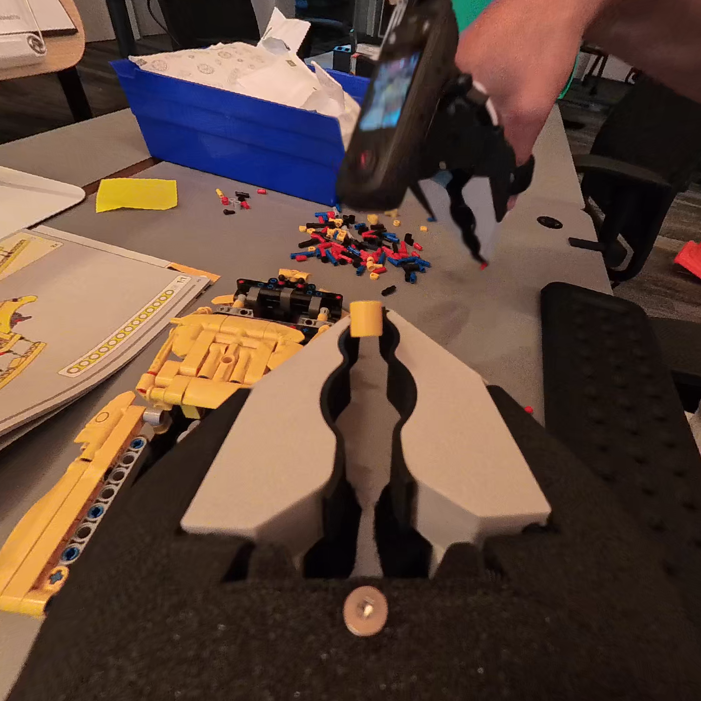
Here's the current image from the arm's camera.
Out of the point at <554, 158> and the point at <530, 390>, which is closer in? Answer: The point at <530, 390>.
Between the point at <458, 175> and the point at <661, 148>, which is at greater depth? Answer: The point at <661, 148>.
Tell me which of the point at <524, 412> and the point at <124, 86> sits nearer to the lens. Answer: The point at <524, 412>.
What distance is the point at <47, 94> from the camera at? No need to be exact. Spell it out. Answer: Two hundred sixty-two centimetres.
How much is the distance from the point at <554, 158> to the point at <47, 94>? No need to be exact. Spell it out. Answer: Three hundred thirty-three centimetres.
I'd like to know the distance between the point at <124, 86> and the point at <661, 148>. No need to be exact. Spell it out. Answer: One hundred fifteen centimetres.
